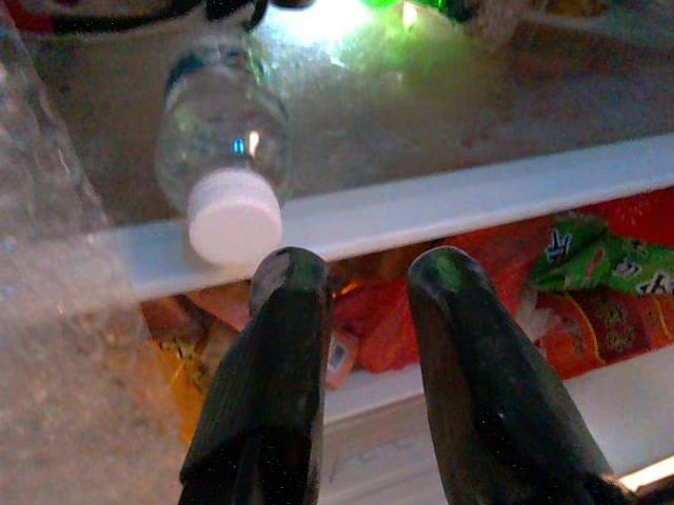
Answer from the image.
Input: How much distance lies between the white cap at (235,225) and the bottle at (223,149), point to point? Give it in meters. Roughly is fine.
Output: about 0.04 meters
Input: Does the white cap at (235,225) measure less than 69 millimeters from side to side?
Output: yes
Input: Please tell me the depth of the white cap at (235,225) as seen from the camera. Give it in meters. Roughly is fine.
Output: about 0.16 meters
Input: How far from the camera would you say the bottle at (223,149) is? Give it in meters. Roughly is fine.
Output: about 0.17 meters
